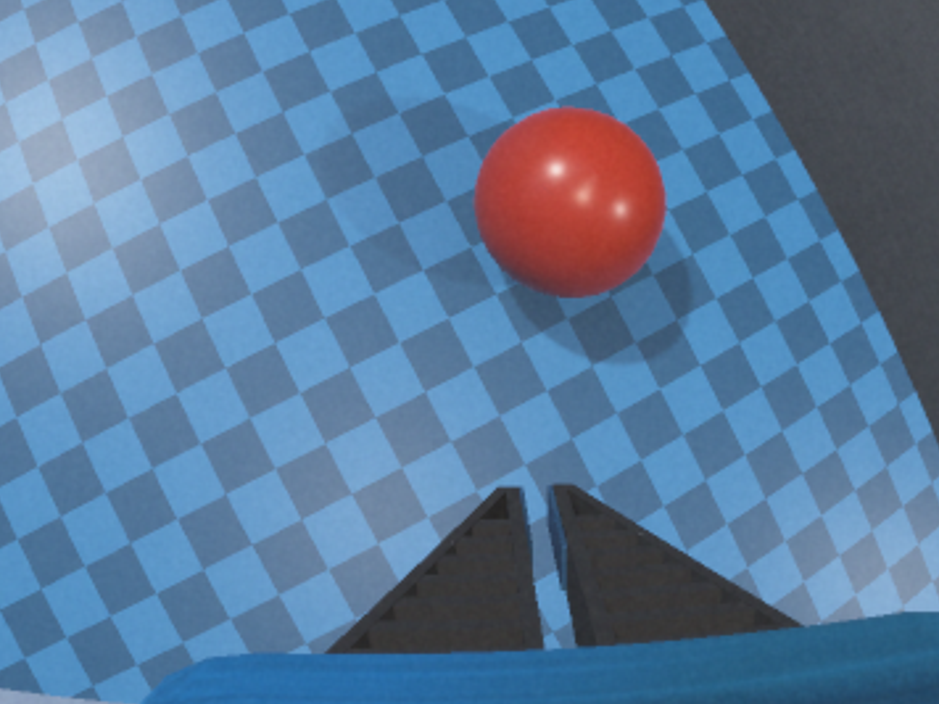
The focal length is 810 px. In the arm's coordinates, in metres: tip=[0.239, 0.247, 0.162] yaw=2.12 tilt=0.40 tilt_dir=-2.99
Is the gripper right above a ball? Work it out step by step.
Ball: at (571, 201)
Going straight down, the gripper lands at: (440, 485)
Offset right in the image ≈ 0.035 m
Offset up in the image ≈ 0.085 m
Image right, in the arm's axes = (cos(yaw), sin(yaw)) = (cos(2.12), sin(2.12)) = (-0.522, 0.853)
Image up, in the arm's axes = (-sin(yaw), cos(yaw)) = (-0.853, -0.522)
Move = offset right × image right + offset up × image up = 0.035 × (-0.522, 0.853) + 0.085 × (-0.853, -0.522) = (-0.091, -0.015) m
Goal = tip + move = (0.239, 0.247) + (-0.091, -0.015) = (0.148, 0.232) m
Distance to move = √((-0.091)² + (-0.015)²) = 0.092 m
Lined up (within 0.02 m)? 0.092 ≥ 0.02, so no
